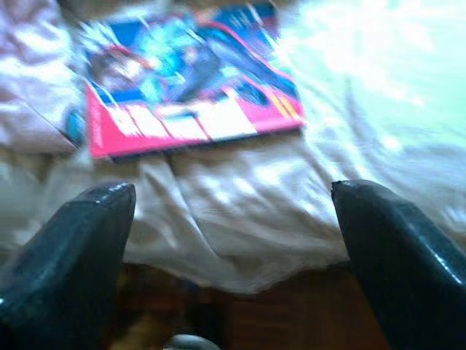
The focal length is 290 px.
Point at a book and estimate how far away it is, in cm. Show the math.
Pixel: (183, 78)
Opposite edges: (86, 92), (287, 66)
Span in the image = sqrt((287 - 86)^2 + (92 - 66)^2) = 203 px
Real span: about 21.0 cm
Depth = focal length * real span / span in the image = 290 * 21.0 / 203 = 30.0 cm
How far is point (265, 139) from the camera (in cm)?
29.2
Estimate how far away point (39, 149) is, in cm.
28.8
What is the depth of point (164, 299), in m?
0.898
